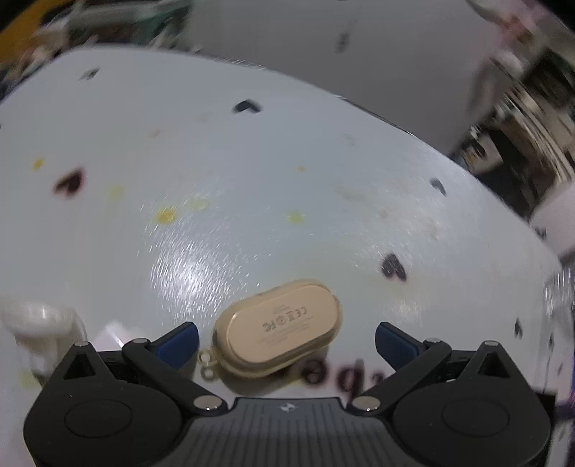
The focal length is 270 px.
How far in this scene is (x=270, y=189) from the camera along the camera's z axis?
0.721 feet

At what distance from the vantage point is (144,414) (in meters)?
0.051

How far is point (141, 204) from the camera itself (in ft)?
0.591

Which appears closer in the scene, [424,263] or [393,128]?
[424,263]

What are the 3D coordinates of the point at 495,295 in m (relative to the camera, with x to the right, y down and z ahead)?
(0.261, 0.041, 0.260)

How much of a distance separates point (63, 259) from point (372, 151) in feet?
1.077

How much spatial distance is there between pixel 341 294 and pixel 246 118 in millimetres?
202

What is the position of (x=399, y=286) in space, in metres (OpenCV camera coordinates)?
(0.098, 0.020, 0.218)

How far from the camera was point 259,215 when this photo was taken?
206mm

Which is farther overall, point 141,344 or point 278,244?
point 278,244

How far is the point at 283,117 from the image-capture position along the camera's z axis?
26.9 centimetres

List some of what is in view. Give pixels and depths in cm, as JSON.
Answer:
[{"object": "table", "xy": [251, 179], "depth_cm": 21.9}]

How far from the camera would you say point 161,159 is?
20.2cm

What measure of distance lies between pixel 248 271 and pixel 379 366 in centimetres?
11.9

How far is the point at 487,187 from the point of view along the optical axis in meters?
0.811

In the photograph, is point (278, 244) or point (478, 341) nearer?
point (278, 244)

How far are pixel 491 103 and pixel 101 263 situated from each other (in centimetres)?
115.1

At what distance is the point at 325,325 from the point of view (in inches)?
5.29
